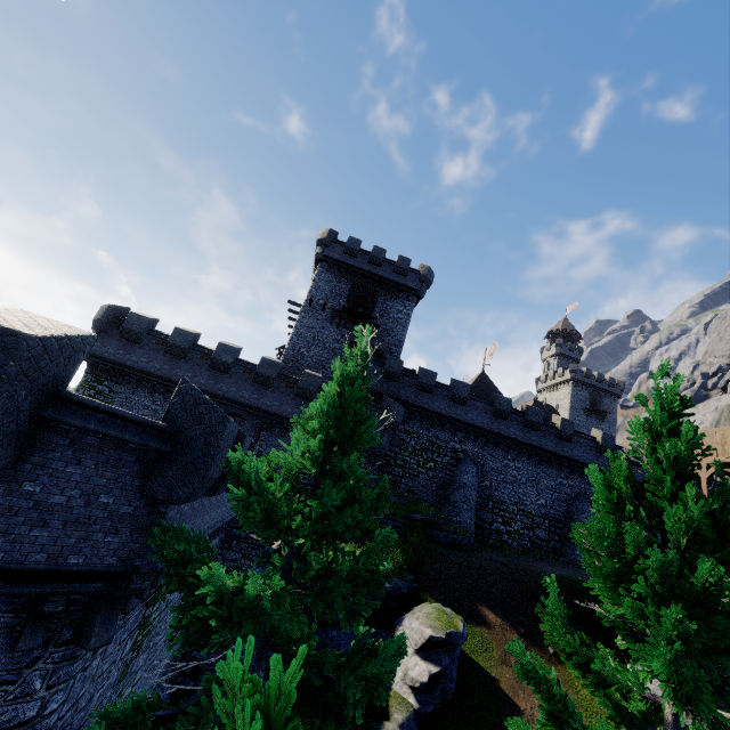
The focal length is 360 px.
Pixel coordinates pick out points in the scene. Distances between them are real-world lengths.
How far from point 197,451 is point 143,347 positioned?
2073cm

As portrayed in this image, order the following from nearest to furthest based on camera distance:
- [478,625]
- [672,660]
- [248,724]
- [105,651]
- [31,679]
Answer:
[248,724], [672,660], [31,679], [105,651], [478,625]

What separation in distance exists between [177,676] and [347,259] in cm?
3163

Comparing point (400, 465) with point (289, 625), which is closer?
point (289, 625)

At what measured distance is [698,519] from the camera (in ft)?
16.9

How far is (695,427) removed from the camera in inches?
244

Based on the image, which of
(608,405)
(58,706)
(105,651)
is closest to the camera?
(58,706)

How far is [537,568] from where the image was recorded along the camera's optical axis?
20.6m

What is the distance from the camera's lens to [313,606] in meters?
5.98

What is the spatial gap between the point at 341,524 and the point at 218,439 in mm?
3014

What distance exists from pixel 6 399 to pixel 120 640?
738cm

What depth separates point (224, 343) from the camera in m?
24.7

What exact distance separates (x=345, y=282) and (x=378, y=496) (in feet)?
97.3

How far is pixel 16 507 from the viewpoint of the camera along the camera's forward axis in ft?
17.6

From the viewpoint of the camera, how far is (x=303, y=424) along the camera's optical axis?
744cm

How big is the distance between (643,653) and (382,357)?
28.4 meters

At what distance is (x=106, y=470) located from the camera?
6.27 meters

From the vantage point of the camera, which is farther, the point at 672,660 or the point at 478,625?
the point at 478,625

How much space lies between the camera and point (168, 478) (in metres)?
6.85

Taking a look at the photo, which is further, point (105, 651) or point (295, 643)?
point (105, 651)

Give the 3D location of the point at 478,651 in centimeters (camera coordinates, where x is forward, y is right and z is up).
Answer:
(1402, 436, -1102)

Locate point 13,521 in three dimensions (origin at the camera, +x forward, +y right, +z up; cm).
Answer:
(534, -515, -230)

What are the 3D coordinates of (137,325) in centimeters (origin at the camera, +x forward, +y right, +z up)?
(2395, -1493, 258)
